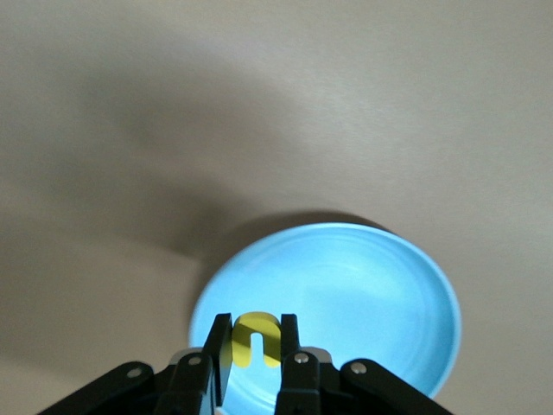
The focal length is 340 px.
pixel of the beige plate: no beige plate in view
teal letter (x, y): not in this picture
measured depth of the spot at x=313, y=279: 9.6 inches
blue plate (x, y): x=346, y=295
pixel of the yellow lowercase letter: x=257, y=322
